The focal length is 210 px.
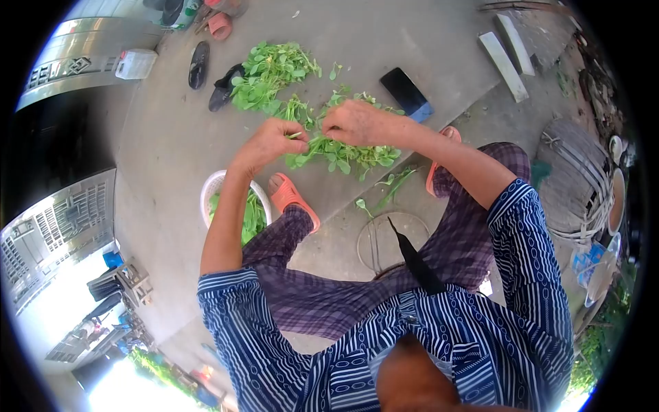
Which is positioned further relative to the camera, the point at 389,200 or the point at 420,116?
the point at 389,200

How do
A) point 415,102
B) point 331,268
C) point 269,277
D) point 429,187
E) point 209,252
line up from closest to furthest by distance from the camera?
point 209,252, point 269,277, point 415,102, point 429,187, point 331,268

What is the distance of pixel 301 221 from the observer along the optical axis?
0.612 m

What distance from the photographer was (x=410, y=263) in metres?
0.373

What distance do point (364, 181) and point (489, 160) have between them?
42.3 centimetres

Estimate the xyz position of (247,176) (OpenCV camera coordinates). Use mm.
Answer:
(-103, -50, 279)

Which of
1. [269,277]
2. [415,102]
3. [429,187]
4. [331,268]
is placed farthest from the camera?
[331,268]

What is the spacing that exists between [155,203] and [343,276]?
42.10 inches

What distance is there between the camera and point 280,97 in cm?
58.1

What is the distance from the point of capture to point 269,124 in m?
0.275

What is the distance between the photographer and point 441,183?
0.513 m

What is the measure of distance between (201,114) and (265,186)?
40.1 centimetres

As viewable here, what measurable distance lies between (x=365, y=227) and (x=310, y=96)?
0.465 m

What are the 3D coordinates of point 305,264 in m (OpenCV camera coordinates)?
(-0.064, 0.215, 0.848)

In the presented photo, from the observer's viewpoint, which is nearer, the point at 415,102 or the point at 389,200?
the point at 415,102

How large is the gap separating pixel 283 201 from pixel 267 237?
161mm

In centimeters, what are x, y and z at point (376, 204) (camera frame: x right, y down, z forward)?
(18.2, -2.7, 68.0)

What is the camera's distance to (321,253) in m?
0.799

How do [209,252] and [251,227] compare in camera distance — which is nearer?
[209,252]

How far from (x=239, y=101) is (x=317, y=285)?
56.8 centimetres

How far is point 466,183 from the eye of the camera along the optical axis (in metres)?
0.232

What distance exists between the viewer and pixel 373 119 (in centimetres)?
25.2

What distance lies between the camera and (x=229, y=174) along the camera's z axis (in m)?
0.264
